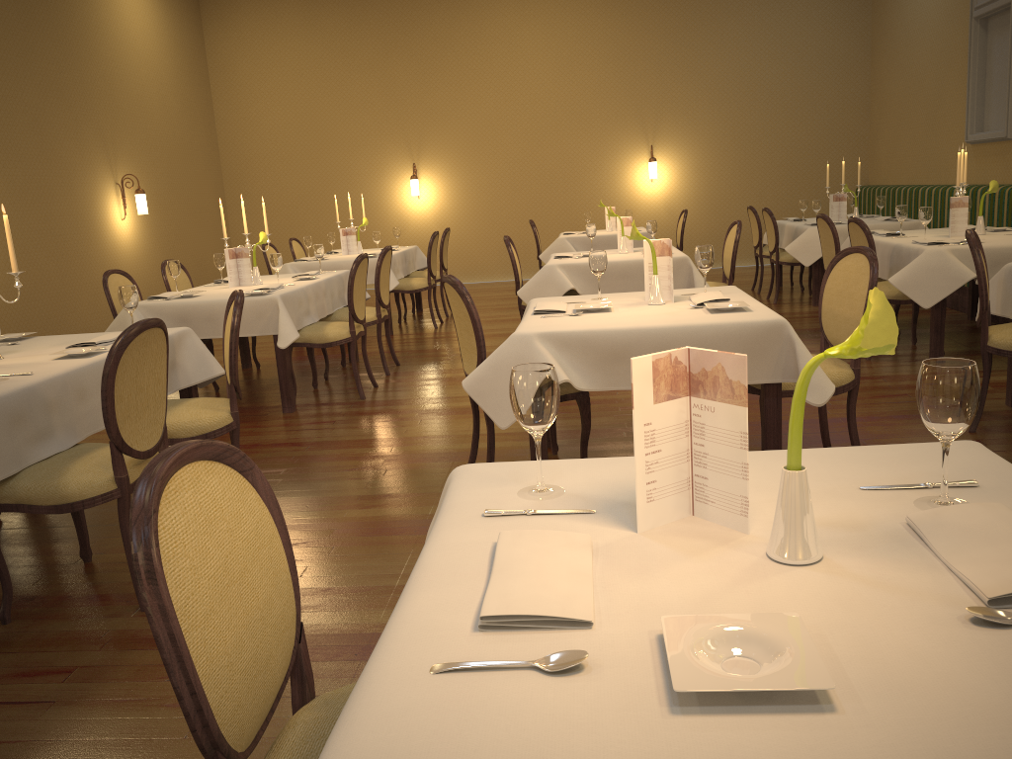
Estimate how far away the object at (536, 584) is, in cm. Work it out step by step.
Endpoints: (483, 596), (593, 596)
Actual size ≈ 15.1 cm
Size in pixels = 593 - 483 = 110 px
Focal length ≈ 880 px
Depth = focal length × actual size / size in pixels = 880 × 15.1 / 110 = 120.8 cm
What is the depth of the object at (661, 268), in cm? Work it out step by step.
Endpoints: (664, 238), (666, 303)
Actual size ≈ 29.1 cm
Size in pixels = √((666 - 664)² + (303 - 238)²) = 65 px
Depth = focal length × actual size / size in pixels = 880 × 29.1 / 65 = 394.0 cm
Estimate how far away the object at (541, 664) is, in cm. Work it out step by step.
Endpoints: (432, 673), (587, 657)
Actual size ≈ 17.6 cm
Size in pixels = √((587 - 432)² + (673 - 657)²) = 156 px
Depth = focal length × actual size / size in pixels = 880 × 17.6 / 156 = 99.3 cm
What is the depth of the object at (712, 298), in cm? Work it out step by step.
Endpoints: (691, 304), (730, 297)
Actual size ≈ 16.7 cm
Size in pixels = √((730 - 691)² + (304 - 297)²) = 40 px
Depth = focal length × actual size / size in pixels = 880 × 16.7 / 40 = 367.4 cm
